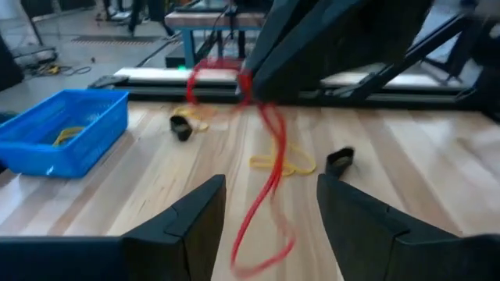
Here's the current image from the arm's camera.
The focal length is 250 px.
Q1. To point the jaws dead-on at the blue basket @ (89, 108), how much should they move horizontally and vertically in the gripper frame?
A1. Left: 277mm, then down: 33mm

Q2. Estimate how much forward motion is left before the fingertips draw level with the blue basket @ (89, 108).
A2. About 307mm

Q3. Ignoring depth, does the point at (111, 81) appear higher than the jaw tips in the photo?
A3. Yes

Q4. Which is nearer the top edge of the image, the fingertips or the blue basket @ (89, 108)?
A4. The blue basket @ (89, 108)

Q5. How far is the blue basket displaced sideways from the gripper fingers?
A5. Left: 277mm

